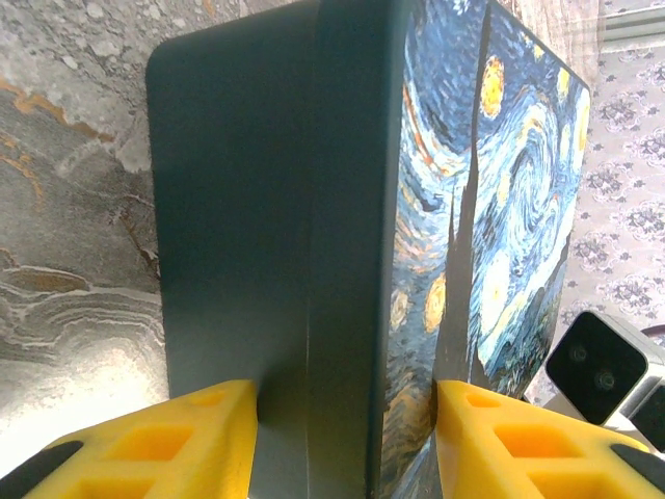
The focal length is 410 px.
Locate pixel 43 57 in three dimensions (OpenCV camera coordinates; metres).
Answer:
(-0.061, -0.041, 0.085)

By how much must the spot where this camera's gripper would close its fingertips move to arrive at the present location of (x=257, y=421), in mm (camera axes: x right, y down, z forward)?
(-19, 5, 2)

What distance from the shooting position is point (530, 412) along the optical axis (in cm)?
7.3

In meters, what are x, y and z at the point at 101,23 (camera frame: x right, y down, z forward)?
(-0.052, -0.052, 0.092)

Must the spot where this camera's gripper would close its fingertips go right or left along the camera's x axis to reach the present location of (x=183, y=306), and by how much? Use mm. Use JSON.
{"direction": "left", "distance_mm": 40}

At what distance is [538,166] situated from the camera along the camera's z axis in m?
0.128

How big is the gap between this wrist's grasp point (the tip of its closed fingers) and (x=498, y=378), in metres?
0.066

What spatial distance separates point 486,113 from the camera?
0.287ft

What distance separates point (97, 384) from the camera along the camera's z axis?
0.106 metres

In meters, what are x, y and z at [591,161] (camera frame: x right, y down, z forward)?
(0.430, -0.145, 0.664)

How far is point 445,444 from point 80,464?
2.52 inches

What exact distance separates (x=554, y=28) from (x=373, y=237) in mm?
427

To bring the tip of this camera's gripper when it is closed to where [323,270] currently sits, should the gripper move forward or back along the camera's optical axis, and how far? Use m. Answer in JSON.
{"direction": "back", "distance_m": 0.020}

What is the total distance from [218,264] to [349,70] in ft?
0.170

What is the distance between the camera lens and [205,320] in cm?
10.0

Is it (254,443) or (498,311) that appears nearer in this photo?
(254,443)

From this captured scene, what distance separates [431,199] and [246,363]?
2.14 inches

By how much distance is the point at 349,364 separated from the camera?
0.073 m

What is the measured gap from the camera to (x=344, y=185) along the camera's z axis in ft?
0.220

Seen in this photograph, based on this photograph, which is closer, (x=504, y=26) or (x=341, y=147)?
(x=341, y=147)

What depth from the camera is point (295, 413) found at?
0.084 metres

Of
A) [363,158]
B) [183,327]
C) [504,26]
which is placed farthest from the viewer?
[183,327]

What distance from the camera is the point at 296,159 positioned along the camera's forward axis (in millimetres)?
73

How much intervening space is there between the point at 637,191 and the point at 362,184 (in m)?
0.729

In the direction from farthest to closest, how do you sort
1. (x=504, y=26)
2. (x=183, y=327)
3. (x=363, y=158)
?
(x=183, y=327), (x=504, y=26), (x=363, y=158)

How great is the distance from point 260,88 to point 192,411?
6.1cm

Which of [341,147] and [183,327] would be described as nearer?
[341,147]
